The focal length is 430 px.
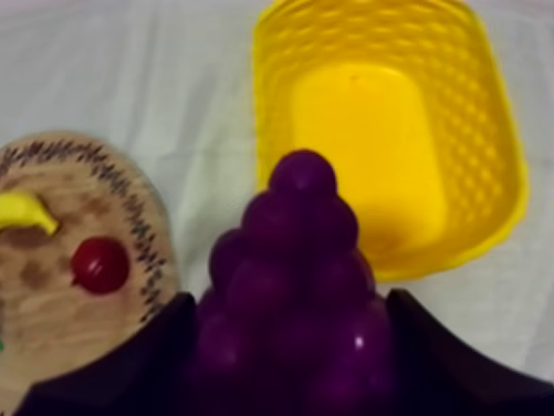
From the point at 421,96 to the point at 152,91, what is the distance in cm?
25.6

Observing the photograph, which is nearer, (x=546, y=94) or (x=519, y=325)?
(x=519, y=325)

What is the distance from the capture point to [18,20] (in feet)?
1.44

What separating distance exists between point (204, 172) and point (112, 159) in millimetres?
87

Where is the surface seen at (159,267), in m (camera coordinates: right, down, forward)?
(-0.097, 0.049, 0.344)

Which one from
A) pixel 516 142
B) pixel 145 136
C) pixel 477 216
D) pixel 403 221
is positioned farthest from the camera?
pixel 145 136

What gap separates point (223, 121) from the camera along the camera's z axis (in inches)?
15.04

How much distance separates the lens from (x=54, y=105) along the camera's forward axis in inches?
15.80

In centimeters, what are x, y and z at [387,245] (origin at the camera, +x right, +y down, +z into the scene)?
(9.1, 3.1, 34.7)

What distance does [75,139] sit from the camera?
37.8 centimetres

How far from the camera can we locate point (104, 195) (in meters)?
0.37

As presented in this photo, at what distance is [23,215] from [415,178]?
14.08 inches

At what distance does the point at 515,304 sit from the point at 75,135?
434mm

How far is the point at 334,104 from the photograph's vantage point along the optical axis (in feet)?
1.24

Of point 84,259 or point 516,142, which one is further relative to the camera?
point 84,259

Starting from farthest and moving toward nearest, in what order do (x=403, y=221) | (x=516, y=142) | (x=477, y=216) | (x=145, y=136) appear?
(x=145, y=136) > (x=403, y=221) > (x=477, y=216) > (x=516, y=142)

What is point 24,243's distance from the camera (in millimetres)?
369

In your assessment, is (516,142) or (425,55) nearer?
(516,142)

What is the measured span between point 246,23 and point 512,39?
28.5 centimetres

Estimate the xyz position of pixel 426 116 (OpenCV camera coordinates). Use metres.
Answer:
(0.135, -0.084, 0.370)

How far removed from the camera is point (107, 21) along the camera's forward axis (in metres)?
0.42

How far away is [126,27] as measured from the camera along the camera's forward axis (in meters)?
0.42

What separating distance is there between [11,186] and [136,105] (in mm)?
156
